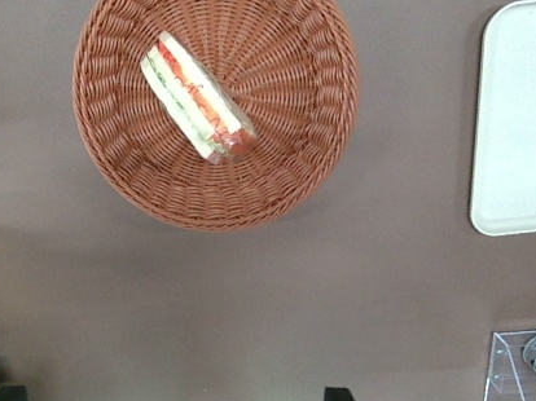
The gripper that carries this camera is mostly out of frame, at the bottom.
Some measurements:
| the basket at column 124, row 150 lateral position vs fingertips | left by 8.9cm |
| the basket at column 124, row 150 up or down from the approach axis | up |
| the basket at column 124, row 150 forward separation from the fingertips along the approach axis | 42.3cm |
